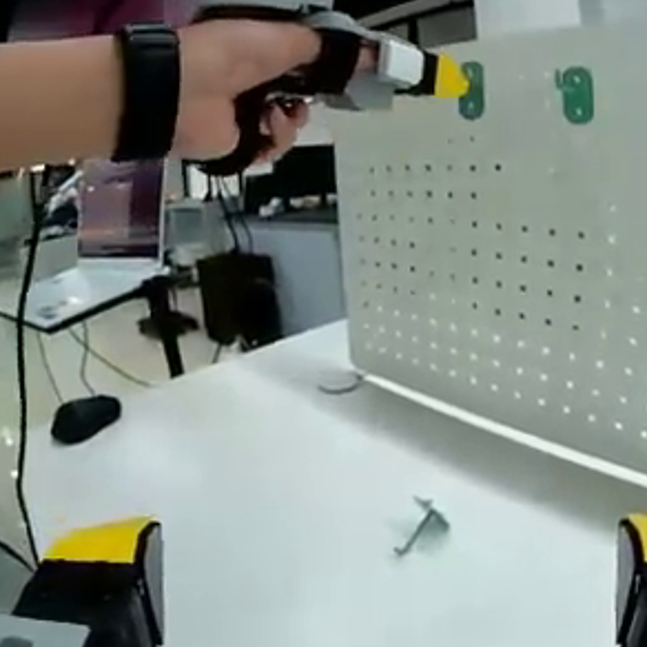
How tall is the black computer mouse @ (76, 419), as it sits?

2.9 centimeters

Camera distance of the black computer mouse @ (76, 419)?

44.2 centimeters

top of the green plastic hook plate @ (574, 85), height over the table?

33.3 centimeters

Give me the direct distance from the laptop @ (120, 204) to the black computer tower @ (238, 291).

186.1 centimeters

